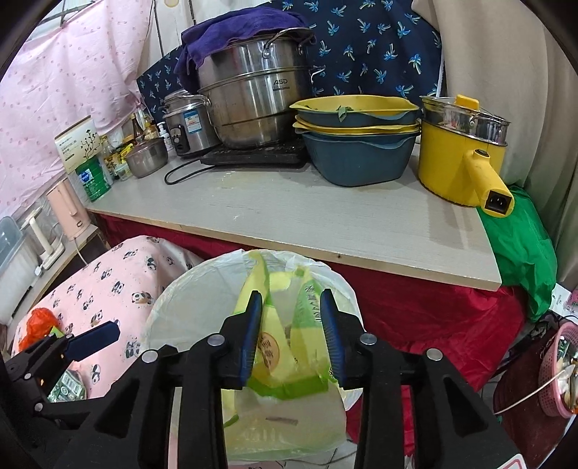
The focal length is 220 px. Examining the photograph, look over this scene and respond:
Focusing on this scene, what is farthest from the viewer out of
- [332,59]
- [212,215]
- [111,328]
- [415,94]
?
[332,59]

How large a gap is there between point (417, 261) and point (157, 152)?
877 millimetres

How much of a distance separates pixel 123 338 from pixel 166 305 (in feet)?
0.294

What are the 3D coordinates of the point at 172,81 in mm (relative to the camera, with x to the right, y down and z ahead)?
(-579, -788, 768)

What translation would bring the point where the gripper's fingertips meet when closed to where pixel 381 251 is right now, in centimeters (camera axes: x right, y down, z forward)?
(10.5, -2.6, 11.8)

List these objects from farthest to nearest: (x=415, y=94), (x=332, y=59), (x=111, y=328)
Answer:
(x=332, y=59) → (x=415, y=94) → (x=111, y=328)

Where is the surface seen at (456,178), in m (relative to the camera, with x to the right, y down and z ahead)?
(0.259, -0.100, 0.268)

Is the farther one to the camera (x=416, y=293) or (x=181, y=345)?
(x=416, y=293)

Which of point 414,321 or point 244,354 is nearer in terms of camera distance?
point 244,354

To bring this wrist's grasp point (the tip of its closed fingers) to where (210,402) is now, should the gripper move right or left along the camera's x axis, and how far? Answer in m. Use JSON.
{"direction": "left", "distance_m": 0.024}

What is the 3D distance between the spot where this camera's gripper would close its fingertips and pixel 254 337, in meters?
0.045

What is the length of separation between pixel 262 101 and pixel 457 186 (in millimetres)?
409

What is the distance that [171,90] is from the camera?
81.3cm

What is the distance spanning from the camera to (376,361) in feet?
0.219

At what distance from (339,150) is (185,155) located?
59.8 cm

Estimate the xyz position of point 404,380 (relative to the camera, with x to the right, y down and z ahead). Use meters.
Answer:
(0.043, 0.052, 0.065)

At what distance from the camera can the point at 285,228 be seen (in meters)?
0.306

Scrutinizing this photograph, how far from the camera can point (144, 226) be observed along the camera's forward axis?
514 millimetres

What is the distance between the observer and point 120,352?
0.206 m

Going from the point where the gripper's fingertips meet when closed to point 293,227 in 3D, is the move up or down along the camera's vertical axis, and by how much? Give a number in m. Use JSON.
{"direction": "up", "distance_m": 0.057}

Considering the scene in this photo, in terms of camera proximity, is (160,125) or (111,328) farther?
(160,125)

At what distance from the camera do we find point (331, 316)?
0.098 metres

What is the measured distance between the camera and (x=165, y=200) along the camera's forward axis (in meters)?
0.464

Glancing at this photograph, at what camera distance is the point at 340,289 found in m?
0.220

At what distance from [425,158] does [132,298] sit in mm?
527

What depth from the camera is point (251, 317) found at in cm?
9.6

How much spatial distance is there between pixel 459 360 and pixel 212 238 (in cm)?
66.3
